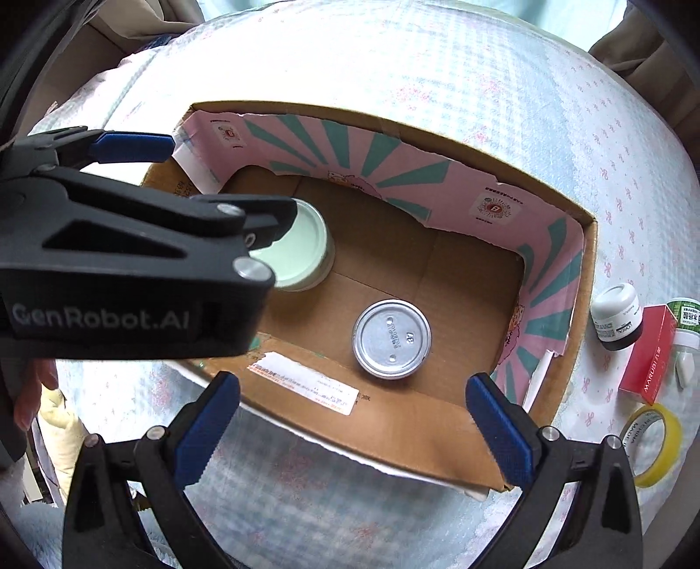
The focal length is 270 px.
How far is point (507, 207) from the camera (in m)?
0.16
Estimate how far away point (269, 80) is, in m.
0.28
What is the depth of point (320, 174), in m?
0.23
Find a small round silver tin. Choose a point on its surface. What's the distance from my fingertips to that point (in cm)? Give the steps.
Where the fingertips would meet: pixel (353, 373), depth ≈ 12.9 cm
Small round silver tin: pixel (392, 336), depth ≈ 18.4 cm
Ahead = object depth - fingertip depth = 18.4 - 12.9 = 5.5 cm
Right of the fingertips ≈ 2.8 cm
Down from the fingertips ≈ -1.0 cm
Total distance = √(ahead² + right² + down²) = √(5.5² + 2.8² + (-1.0)²) = 6.3 cm
